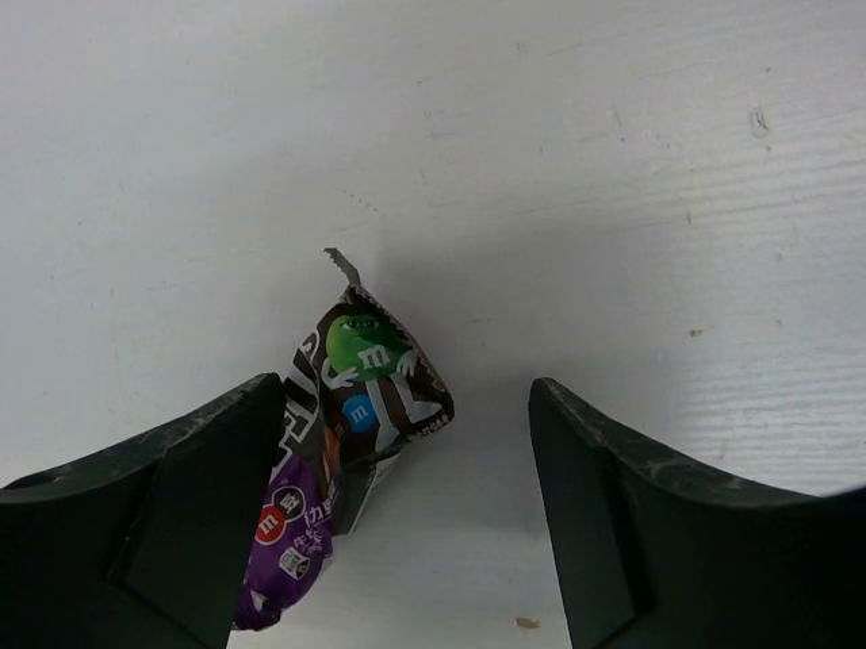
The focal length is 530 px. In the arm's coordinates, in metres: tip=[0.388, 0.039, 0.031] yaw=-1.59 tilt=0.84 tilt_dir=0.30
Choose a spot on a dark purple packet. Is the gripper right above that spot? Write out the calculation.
Dark purple packet: pixel (366, 379)
Going straight down, the gripper lands at: (403, 389)
Error right in the picture ≈ -0.003 m
Error up in the picture ≈ 0.006 m
Picture right, in the arm's axes = (cos(yaw), sin(yaw)) = (cos(-1.59), sin(-1.59)) = (-0.019, -1.000)
Picture up, in the arm's axes = (-sin(yaw), cos(yaw)) = (1.000, -0.019)
Move = error right × picture right + error up × picture up = -0.003 × (-0.019, -1.000) + 0.006 × (1.000, -0.019) = (0.006, 0.003) m
Target = tip + move = (0.388, 0.039) + (0.006, 0.003) = (0.394, 0.042) m
Length of the move = √(0.006² + 0.003²) = 0.007 m
Lined up (within 0.02 m)? 0.007 < 0.02, so yes
